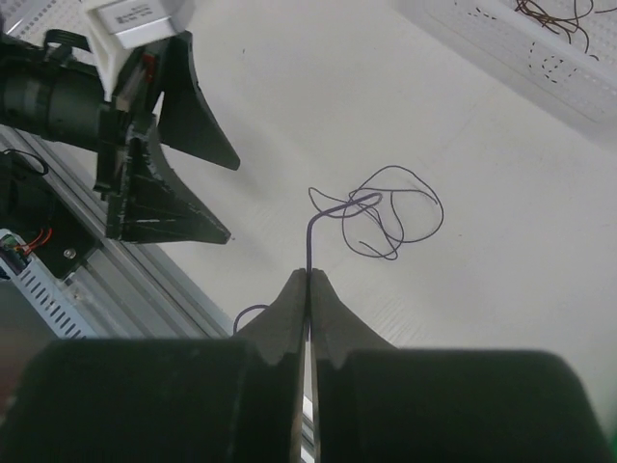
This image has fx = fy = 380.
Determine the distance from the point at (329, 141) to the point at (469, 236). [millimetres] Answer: 213 millimeters.
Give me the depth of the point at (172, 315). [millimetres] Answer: 458 millimeters.
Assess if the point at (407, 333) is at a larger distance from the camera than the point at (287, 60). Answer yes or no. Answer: No.
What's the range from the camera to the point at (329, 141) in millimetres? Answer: 494 millimeters.
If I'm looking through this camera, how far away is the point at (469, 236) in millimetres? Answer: 456 millimeters.
